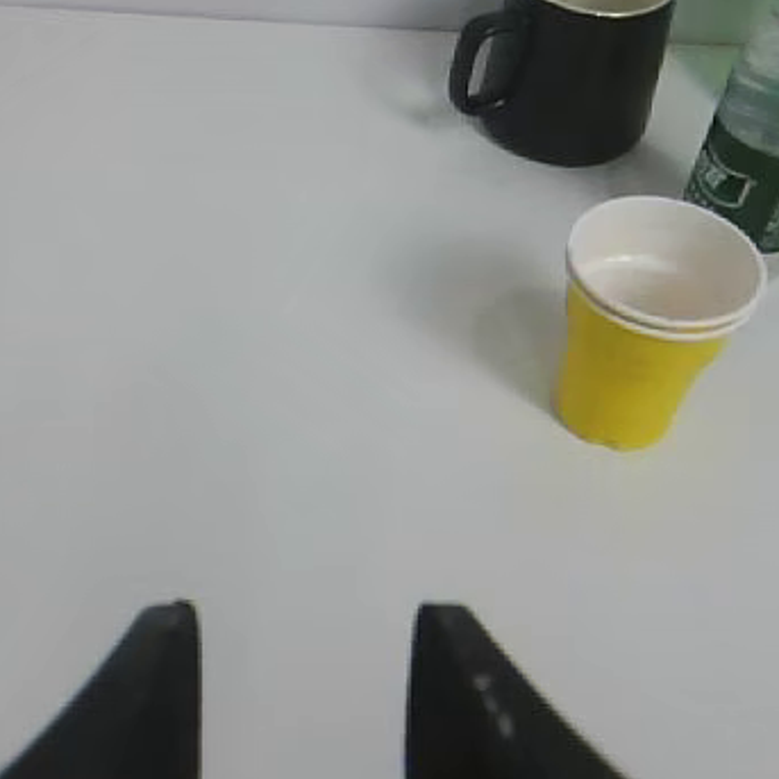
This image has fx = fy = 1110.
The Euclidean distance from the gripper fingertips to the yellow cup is 36.0 centimetres.
